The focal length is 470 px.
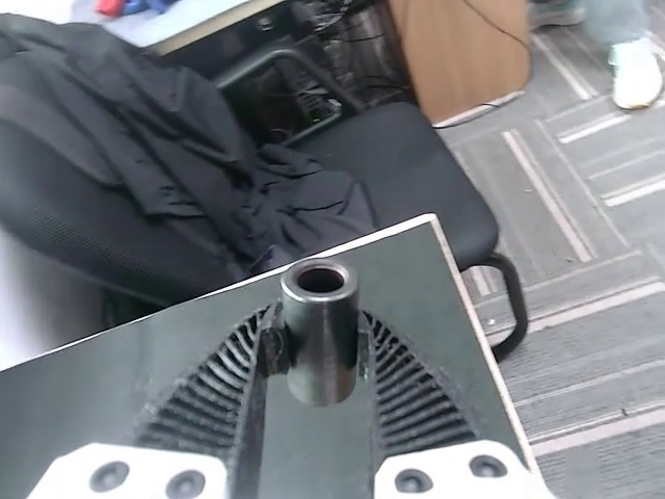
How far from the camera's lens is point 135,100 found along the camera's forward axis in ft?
2.386

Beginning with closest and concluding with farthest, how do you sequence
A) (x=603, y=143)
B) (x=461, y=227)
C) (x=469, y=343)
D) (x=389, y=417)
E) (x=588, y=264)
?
(x=389, y=417) < (x=469, y=343) < (x=461, y=227) < (x=588, y=264) < (x=603, y=143)

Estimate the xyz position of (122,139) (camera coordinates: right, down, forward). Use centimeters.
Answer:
(-32.9, -16.3, 69.8)

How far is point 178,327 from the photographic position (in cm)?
46.9

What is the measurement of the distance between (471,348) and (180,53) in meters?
0.783

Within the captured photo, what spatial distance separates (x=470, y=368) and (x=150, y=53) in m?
0.747

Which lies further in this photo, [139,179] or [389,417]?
[139,179]

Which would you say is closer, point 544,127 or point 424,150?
point 424,150

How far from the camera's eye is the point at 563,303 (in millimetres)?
1043

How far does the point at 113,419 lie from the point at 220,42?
28.43 inches

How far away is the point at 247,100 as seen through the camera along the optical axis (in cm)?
99.5

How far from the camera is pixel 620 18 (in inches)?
48.04

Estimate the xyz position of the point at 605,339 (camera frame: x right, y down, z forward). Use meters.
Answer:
(0.540, 0.185, 0.973)

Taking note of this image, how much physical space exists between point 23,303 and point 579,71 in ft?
4.881

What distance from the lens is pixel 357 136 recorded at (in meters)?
1.007

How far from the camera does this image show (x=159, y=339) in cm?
47.0

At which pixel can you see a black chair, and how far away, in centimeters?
(96, 220), 59.9 centimeters

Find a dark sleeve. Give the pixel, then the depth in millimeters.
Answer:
(319, 323), 120 millimeters

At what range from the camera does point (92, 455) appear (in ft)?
0.249
